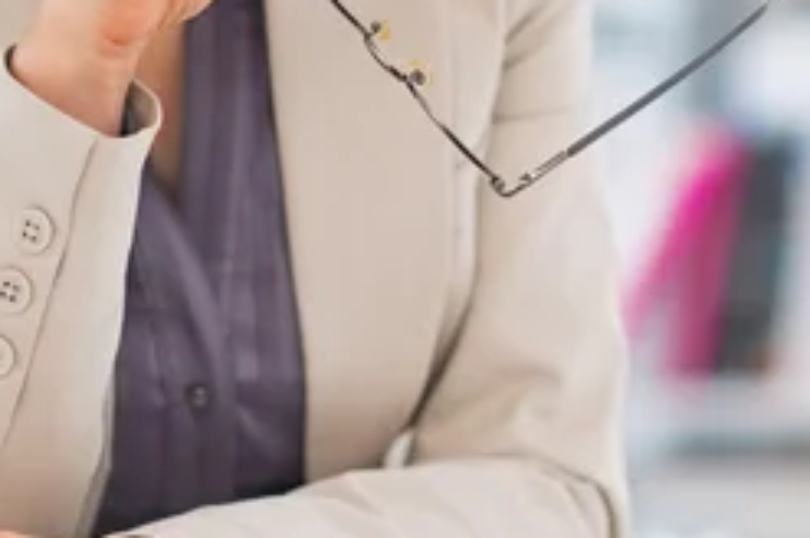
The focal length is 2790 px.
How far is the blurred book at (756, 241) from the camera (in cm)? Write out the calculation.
Opposite edges: (777, 135), (740, 375)
Actual size ≈ 26.4 cm
Apparent size = √((777 - 740)² + (375 - 135)²) = 243 px
Distance from the camera = focal length · actual size / apparent size = 2790 · 26.4 / 243 = 303.1 cm
